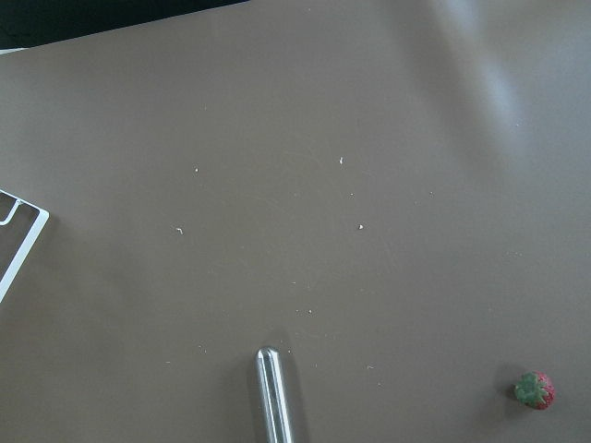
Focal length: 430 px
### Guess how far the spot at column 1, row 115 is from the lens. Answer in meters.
0.439 m

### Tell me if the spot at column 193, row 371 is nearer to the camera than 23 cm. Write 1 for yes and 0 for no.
0

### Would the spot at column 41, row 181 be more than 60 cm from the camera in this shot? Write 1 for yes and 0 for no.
0

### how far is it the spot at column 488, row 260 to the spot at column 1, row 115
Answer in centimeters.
51.5 cm

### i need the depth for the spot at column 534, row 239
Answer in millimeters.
429 mm

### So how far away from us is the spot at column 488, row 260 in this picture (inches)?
16.7 in

